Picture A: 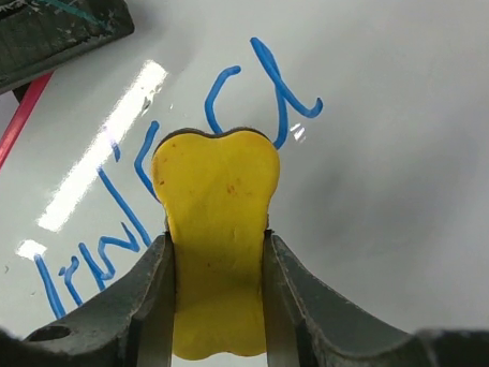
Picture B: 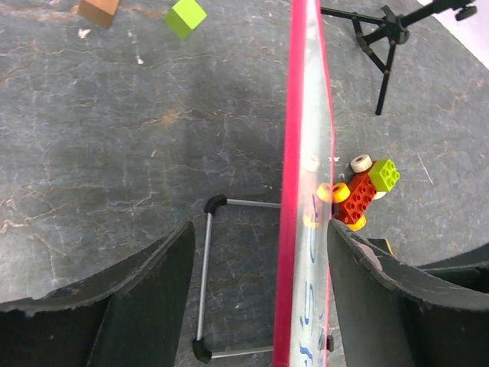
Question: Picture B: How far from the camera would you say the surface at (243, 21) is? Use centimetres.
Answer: About 36.9 centimeters.

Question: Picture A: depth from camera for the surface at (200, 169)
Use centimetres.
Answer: About 13.2 centimeters.

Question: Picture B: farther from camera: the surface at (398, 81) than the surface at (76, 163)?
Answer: Yes.

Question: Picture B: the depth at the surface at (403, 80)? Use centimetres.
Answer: About 54.3 centimeters.

